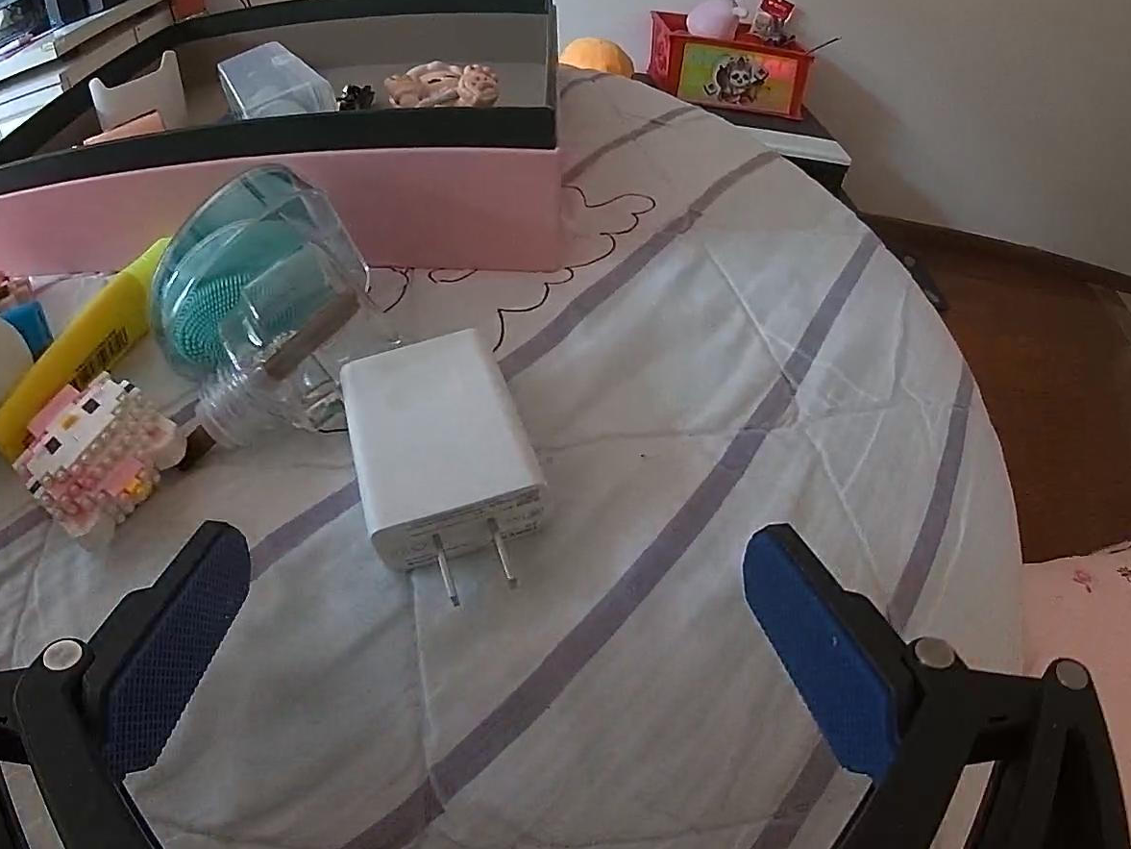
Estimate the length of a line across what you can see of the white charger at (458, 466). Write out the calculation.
Actual size ≈ 3.8 cm
Opposite edges: (360, 496), (531, 445)
Size in the image = √((531 - 360)² + (496 - 445)²) = 178 px
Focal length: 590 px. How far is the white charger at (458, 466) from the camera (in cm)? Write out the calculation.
Distance = focal length · actual size / size in the image = 590 · 3.8 / 178 = 12.6 cm
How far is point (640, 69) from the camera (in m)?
1.251
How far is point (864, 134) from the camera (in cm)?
128.9
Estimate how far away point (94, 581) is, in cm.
12.0
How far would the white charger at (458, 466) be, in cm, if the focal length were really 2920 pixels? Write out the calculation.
Distance = focal length · actual size / size in the image = 2920 · 3.8 / 178 = 62.3 cm
